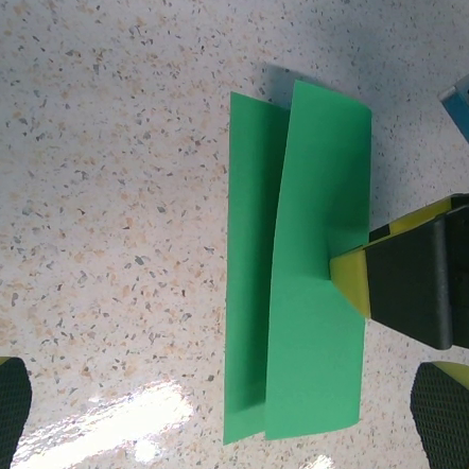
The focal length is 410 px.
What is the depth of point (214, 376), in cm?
21.5
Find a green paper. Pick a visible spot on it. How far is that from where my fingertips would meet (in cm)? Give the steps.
Where the fingertips would meet: at (219, 379), depth ≈ 9.3 cm
Green paper: at (316, 329), depth ≈ 23.5 cm
Forward = object depth - fingertip depth = 23.5 - 9.3 = 14.2 cm
Right of the fingertips ≈ 5.7 cm
Down from the fingertips ≈ 2.4 cm
Straight-line distance = √(forward² + right² + down²) = √(14.2² + 5.7² + 2.4²) = 15.5 cm
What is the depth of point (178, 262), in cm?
20.3
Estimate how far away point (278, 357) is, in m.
0.22
